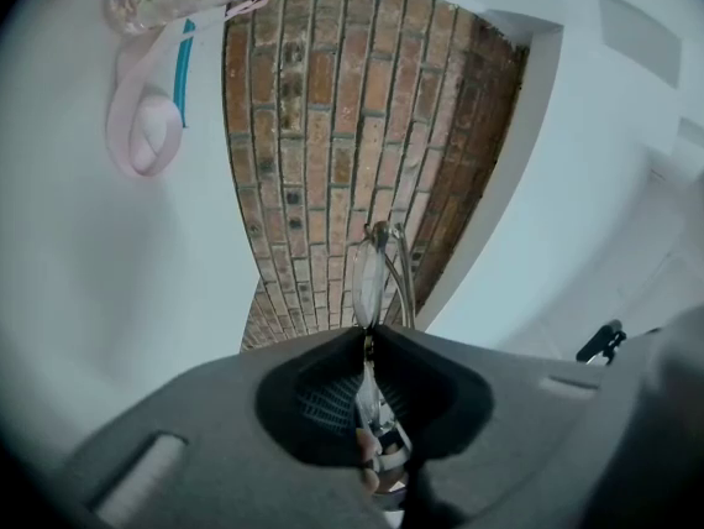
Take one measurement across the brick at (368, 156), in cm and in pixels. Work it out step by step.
True size ≈ 22.5 cm
Edge pixels: (362, 208), (374, 118)
Size in pixels = sqrt((374 - 362)^2 + (208 - 118)^2) = 91 px
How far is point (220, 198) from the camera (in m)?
0.333
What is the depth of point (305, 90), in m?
0.307
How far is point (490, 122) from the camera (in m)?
0.411
